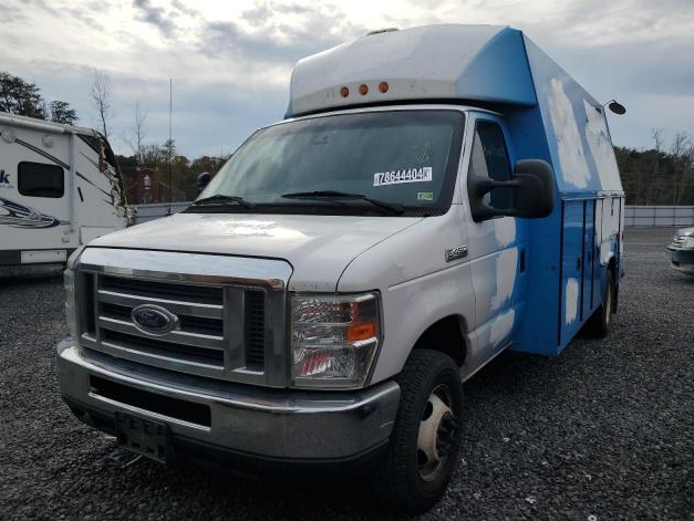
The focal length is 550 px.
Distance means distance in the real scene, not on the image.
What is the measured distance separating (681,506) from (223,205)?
308 centimetres

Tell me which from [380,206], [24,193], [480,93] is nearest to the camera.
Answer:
[380,206]

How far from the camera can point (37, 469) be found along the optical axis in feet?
10.7

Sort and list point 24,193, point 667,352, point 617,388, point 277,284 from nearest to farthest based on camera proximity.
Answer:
1. point 277,284
2. point 617,388
3. point 667,352
4. point 24,193

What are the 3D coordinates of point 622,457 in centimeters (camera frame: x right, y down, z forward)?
(172, 123, 345)

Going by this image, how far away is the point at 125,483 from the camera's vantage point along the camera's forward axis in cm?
309

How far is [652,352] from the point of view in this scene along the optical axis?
19.0 ft

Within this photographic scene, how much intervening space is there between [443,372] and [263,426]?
1.03m

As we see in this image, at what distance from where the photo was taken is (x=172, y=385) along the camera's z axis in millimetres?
2503

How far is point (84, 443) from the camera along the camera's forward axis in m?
3.60

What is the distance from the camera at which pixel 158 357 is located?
8.46ft

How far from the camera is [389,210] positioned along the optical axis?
9.77 ft

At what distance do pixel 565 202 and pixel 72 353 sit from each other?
134 inches

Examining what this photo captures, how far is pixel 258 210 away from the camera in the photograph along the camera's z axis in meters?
3.29

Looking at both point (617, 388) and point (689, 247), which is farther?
point (689, 247)

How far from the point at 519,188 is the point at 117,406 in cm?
240

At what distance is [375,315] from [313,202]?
41.2 inches

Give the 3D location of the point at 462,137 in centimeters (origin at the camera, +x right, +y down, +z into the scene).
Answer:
(70, -74, 335)

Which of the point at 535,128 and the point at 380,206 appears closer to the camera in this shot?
the point at 380,206

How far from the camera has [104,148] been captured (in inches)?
449

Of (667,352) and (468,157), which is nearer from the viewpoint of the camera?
(468,157)

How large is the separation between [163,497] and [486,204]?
252 centimetres

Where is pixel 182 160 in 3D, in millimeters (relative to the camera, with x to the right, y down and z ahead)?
(-9462, -5716, 31635)
